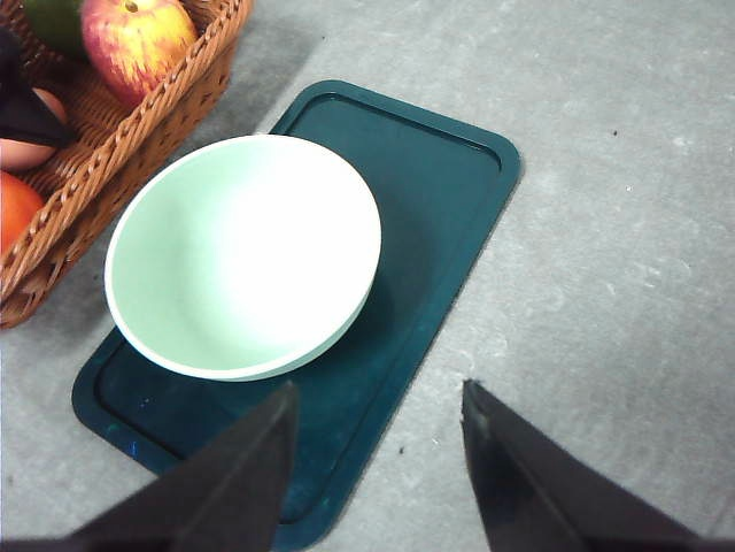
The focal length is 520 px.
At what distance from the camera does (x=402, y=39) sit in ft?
1.274

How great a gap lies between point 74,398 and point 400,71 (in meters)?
0.293

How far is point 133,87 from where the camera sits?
0.322 metres

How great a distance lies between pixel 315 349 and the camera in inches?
8.86

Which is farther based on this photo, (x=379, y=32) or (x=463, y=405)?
(x=379, y=32)

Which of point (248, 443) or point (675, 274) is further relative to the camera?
point (675, 274)

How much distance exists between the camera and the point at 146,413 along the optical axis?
27.6 centimetres

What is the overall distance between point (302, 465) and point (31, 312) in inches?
7.39

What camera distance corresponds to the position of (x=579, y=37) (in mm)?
373

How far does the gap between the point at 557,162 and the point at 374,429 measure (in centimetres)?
19.8

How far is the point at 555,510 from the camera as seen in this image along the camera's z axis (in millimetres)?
73

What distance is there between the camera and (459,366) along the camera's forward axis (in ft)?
0.906

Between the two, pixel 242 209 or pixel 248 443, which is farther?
pixel 242 209

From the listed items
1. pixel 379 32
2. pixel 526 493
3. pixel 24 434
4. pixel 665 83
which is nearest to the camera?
pixel 526 493

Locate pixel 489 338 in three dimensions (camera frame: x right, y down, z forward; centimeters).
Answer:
(6.1, 3.5, 28.1)

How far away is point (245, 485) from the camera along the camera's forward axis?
8.6 cm

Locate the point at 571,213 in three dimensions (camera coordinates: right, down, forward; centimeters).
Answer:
(11.6, -3.7, 31.1)

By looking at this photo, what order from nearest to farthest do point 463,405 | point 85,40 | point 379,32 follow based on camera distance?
point 463,405 < point 85,40 < point 379,32

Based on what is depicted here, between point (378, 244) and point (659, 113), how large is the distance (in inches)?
8.89

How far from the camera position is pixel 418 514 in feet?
0.810

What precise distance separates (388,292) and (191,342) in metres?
0.108

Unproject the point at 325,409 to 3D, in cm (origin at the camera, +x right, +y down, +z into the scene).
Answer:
(-2.7, 7.0, 26.9)

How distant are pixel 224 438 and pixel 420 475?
0.589ft
